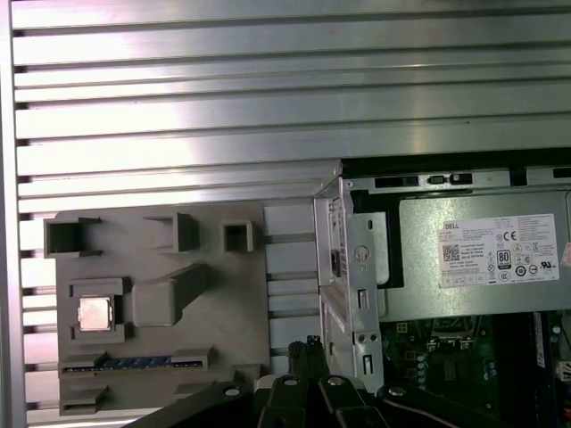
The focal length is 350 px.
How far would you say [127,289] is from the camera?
1.193 feet

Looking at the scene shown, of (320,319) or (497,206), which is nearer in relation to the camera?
(497,206)

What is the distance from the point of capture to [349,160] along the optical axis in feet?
0.690

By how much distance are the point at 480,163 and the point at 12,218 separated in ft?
1.448

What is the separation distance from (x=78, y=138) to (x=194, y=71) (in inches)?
5.69

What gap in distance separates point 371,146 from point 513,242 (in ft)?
0.637

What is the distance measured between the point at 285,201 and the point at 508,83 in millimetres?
284

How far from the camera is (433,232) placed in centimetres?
22.2

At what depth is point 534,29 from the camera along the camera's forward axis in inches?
15.50

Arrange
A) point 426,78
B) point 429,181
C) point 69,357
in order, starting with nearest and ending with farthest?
1. point 429,181
2. point 69,357
3. point 426,78

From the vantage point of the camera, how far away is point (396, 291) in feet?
0.721

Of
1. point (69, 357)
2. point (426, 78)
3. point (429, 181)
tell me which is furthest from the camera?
point (426, 78)

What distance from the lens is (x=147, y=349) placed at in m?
0.365

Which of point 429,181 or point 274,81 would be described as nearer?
point 429,181

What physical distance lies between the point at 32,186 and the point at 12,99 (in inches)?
3.85

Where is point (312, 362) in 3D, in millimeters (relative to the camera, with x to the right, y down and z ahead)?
(11, 58, 141)

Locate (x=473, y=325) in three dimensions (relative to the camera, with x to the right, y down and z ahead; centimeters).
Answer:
(19.1, 10.9, 35.7)

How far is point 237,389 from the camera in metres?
0.106

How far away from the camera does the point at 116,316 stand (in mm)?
362

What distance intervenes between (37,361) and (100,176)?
0.207 meters

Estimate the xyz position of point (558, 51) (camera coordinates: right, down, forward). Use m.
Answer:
(0.307, -0.189, 0.394)

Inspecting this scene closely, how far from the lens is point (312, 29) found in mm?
388

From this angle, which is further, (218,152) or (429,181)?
(218,152)
